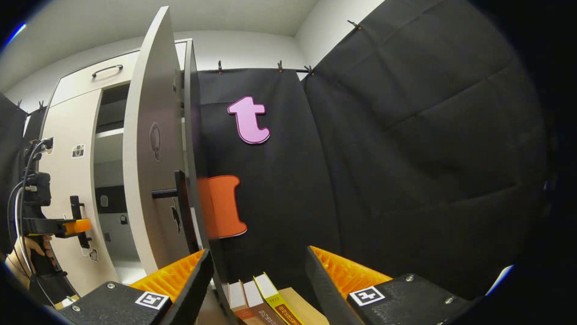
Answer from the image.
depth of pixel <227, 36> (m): 1.779
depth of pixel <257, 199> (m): 0.863
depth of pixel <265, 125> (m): 0.988
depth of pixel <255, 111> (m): 0.992
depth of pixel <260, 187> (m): 0.884
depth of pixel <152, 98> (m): 0.187
